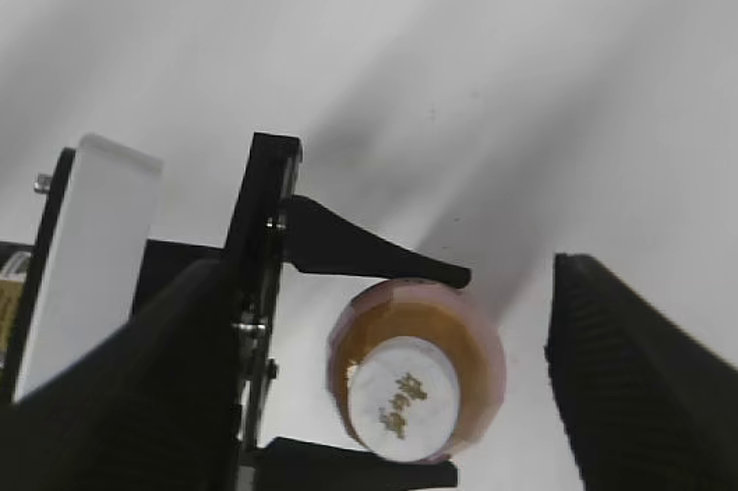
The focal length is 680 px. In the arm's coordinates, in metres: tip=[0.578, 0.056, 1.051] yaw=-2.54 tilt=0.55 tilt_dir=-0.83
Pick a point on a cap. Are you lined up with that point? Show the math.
Cap: at (403, 395)
Spot straight below the gripper: (417, 276)
Gap right in the image ≈ -0.002 m
Gap up in the image ≈ -0.028 m
Image right, in the arm's axes = (cos(yaw), sin(yaw)) = (cos(-2.54), sin(-2.54)) = (-0.824, -0.566)
Image up, in the arm's axes = (-sin(yaw), cos(yaw)) = (0.566, -0.824)
Move = gap right × image right + gap up × image up = -0.002 × (-0.824, -0.566) + (-0.028) × (0.566, -0.824) = (-0.014, 0.024) m
Goal = tip + move = (0.578, 0.056) + (-0.014, 0.024) = (0.564, 0.080) m
Distance to move = √((-0.014)² + 0.024²) = 0.028 m
Lined up (within 0.02 m)? 0.028 ≥ 0.02, so no
